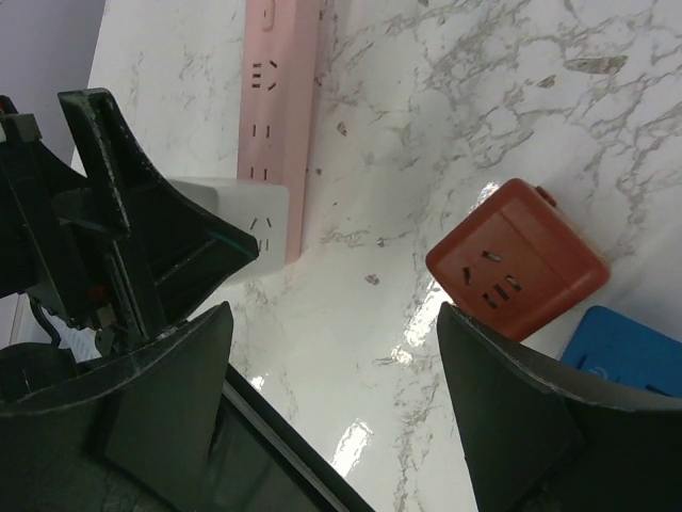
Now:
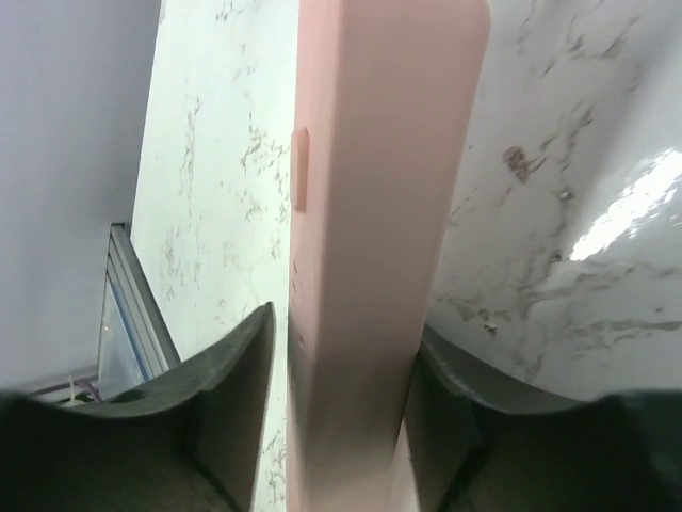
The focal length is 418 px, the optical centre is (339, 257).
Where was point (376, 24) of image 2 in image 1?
out of view
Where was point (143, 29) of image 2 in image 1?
[81, 29]
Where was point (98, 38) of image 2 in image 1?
[46, 31]
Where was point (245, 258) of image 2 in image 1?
[184, 135]
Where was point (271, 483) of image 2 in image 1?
hidden
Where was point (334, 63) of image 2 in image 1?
out of view
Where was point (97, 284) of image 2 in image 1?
hidden
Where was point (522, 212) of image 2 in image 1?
[322, 30]
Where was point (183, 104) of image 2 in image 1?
[127, 61]
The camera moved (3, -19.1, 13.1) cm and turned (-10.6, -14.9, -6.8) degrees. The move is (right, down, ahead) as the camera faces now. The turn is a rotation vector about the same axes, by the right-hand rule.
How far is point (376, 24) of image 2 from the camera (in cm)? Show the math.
Match in image 1: out of view, so can't triangulate
Depth by eye ≈ 6.5 cm
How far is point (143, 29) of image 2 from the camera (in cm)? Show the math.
Match in image 1: (81, 29)
Lens distortion: small
Without the rotation = (81, 29) rotated by (10.6, 14.9, 6.8) degrees = (223, -74)
Disparity in y = -74 − 29 = -103 px
Pixels from centre = -74 − 257 = -331 px
Depth = (focal length × move down − pixels from centre × move ahead) ÷ disparity = (418 × (-19.1) − (-331) × 13.1) ÷ (-103) = (-7983.8 − (-4336.1)) ÷ (-103) = -3647.7 ÷ (-103) = 35.4 cm
